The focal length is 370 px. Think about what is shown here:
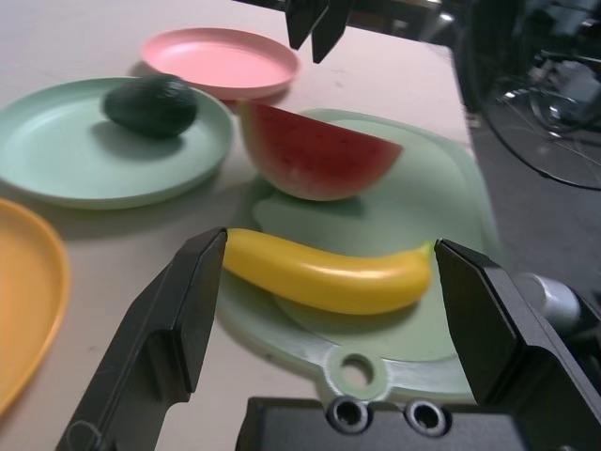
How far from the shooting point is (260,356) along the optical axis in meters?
0.211

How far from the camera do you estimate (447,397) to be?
19.7 centimetres

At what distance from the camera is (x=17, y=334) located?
201mm

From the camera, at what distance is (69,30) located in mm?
508

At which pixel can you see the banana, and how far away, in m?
(330, 273), 0.212 m

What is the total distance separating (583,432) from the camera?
0.223 ft

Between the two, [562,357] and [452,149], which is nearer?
[562,357]

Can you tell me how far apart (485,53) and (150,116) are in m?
2.217

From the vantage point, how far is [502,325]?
0.084 metres

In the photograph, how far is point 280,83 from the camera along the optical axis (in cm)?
42.3

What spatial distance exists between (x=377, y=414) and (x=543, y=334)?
0.148 feet

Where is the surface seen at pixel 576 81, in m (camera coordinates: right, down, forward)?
(1.722, -0.914, 2.307)

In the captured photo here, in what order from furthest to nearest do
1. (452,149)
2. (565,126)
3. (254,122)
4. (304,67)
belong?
(565,126) → (304,67) → (452,149) → (254,122)

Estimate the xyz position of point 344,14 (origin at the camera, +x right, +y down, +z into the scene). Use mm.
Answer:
(34, -165, 285)

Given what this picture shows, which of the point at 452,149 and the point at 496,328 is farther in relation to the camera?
the point at 452,149

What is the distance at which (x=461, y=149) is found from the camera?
0.400 m

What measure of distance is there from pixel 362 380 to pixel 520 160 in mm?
2096

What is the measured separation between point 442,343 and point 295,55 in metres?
0.398
